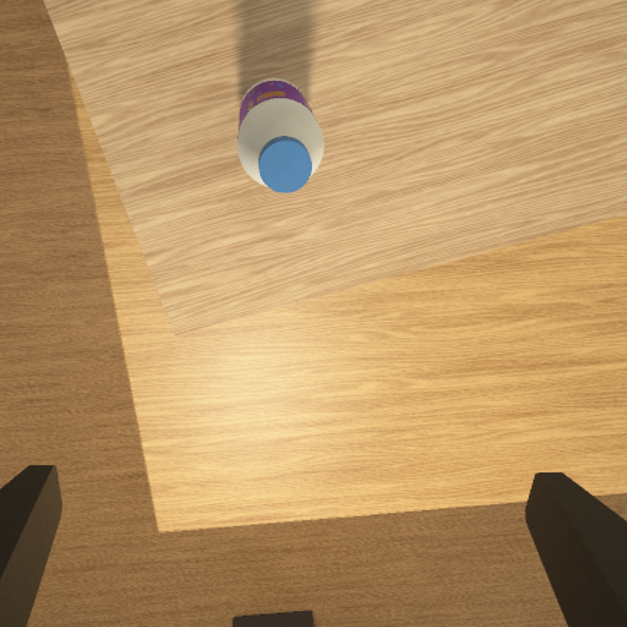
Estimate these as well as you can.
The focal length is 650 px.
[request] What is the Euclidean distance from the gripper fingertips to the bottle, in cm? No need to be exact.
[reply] 27
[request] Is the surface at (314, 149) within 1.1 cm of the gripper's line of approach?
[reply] no
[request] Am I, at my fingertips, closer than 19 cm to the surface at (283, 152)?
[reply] no
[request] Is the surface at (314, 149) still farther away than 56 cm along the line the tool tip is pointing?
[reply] no
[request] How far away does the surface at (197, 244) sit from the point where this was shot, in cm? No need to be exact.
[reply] 57
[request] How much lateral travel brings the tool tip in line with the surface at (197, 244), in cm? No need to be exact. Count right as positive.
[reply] -6
